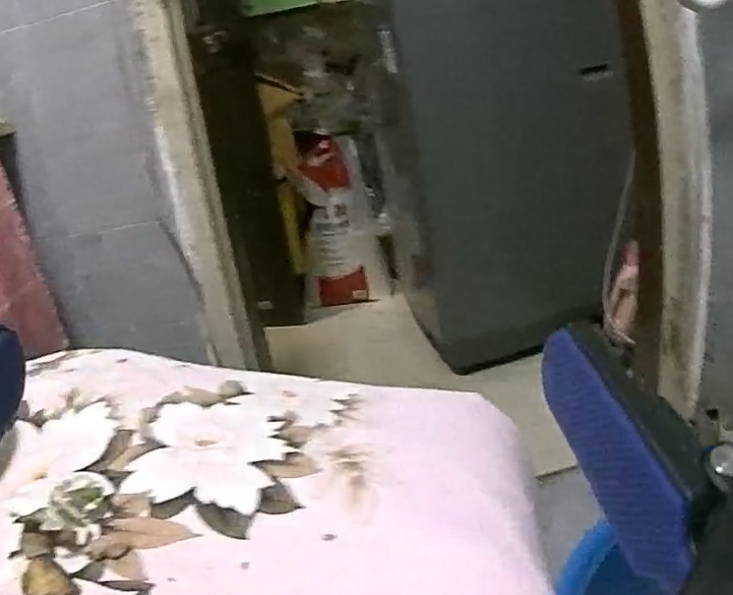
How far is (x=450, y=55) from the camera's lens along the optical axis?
1065 millimetres

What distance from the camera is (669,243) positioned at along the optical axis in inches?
34.95

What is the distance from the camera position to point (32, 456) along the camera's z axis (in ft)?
1.263

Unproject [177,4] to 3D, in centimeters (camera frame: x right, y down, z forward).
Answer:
(-24.8, -38.6, 70.7)

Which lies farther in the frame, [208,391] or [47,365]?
[47,365]

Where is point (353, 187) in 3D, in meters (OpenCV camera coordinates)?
(-0.036, -0.315, 1.717)

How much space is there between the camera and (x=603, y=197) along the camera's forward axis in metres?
1.206

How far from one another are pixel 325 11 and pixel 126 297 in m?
1.342

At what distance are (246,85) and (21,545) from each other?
4.586 feet

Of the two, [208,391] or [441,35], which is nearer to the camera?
[208,391]

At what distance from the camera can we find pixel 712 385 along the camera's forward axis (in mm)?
978

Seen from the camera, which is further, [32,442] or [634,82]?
[634,82]

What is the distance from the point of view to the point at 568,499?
37.03 inches

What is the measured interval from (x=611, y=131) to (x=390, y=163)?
53.7cm

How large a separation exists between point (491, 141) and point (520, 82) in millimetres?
131

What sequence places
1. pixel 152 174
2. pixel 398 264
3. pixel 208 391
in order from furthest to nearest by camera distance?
pixel 398 264, pixel 152 174, pixel 208 391

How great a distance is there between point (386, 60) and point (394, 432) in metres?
0.985

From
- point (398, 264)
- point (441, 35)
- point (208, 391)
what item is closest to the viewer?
point (208, 391)

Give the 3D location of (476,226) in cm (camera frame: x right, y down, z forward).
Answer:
(22.3, -13.7, 120.4)

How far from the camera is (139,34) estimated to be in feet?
2.229

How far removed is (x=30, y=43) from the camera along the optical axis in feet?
2.166

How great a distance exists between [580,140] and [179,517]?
1080mm

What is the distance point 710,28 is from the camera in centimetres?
71.7
